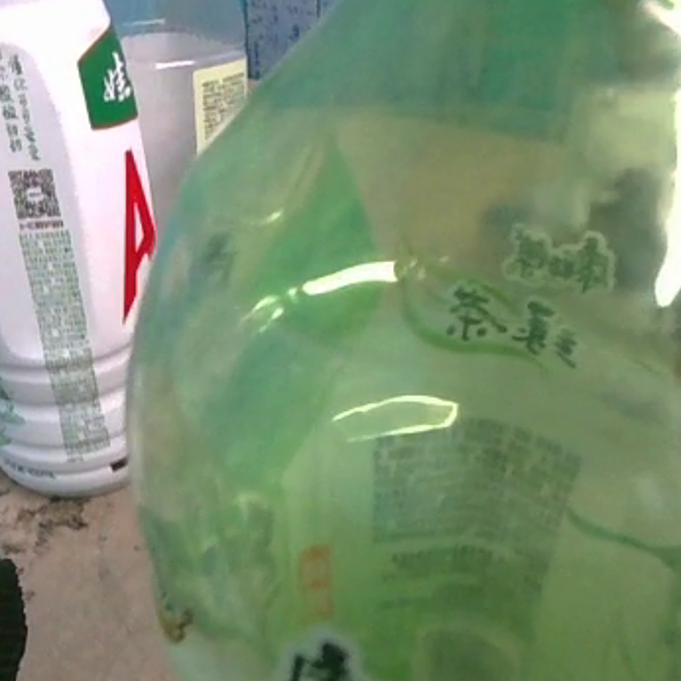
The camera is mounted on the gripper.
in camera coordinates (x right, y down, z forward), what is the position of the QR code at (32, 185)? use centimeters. [-8.9, -3.7, 20.4]
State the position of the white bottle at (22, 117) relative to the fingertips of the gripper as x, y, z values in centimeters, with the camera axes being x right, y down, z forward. [-8.8, -8.7, 10.0]
